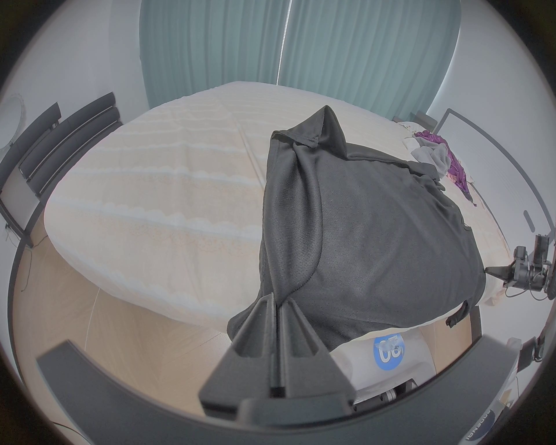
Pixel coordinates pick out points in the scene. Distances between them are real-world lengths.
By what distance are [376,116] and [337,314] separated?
4.404ft

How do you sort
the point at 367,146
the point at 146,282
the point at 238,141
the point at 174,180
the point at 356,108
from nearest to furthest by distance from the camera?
the point at 146,282 < the point at 174,180 < the point at 238,141 < the point at 367,146 < the point at 356,108

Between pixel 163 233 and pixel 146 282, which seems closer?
pixel 146 282

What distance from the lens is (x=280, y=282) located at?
10.4cm

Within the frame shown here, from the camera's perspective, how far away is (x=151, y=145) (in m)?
0.214

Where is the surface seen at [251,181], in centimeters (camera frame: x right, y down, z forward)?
(-3.4, -5.3, 18.7)

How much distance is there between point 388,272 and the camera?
13.4 centimetres

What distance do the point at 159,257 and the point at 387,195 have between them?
0.327 metres

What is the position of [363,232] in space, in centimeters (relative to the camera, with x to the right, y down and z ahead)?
(10.1, 1.1, 16.2)

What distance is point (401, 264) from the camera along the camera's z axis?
14.2 cm

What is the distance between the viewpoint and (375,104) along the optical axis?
3.685ft

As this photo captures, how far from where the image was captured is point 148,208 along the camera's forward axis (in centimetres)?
14.1

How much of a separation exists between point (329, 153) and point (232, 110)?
303mm

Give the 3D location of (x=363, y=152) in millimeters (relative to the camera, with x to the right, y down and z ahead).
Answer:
(193, -156, 289)

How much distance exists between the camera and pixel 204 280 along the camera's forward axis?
0.116 metres

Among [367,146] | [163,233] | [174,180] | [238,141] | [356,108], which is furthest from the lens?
[356,108]

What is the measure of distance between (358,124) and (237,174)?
58.7cm

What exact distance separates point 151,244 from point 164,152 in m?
0.176

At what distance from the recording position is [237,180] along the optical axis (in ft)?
0.609

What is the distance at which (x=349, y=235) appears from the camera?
15.6 cm

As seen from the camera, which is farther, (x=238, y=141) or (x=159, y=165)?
(x=238, y=141)

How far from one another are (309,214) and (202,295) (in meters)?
0.126
